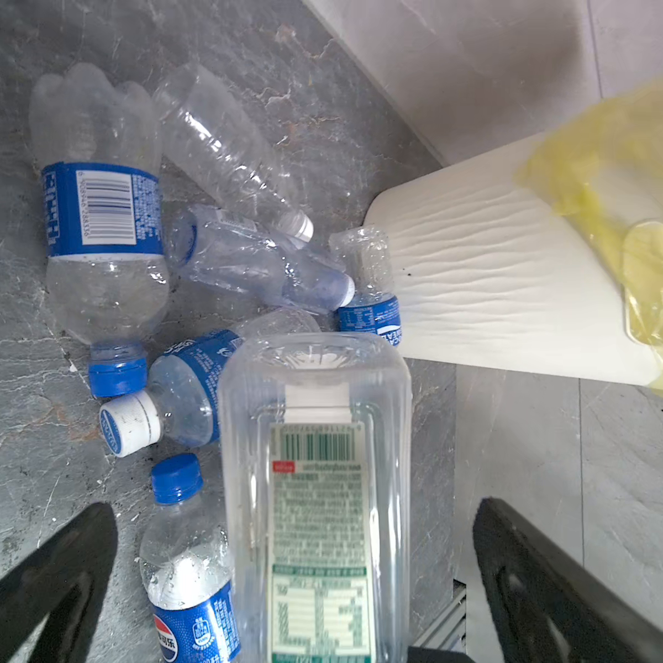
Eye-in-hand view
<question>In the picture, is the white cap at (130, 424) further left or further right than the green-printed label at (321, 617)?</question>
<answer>Left</answer>
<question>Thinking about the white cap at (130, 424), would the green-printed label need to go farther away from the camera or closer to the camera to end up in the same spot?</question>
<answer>Farther</answer>
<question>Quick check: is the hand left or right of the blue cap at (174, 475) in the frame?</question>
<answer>Right</answer>
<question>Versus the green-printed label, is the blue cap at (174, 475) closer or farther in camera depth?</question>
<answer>Farther</answer>
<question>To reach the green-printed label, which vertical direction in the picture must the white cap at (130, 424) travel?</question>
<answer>Down</answer>
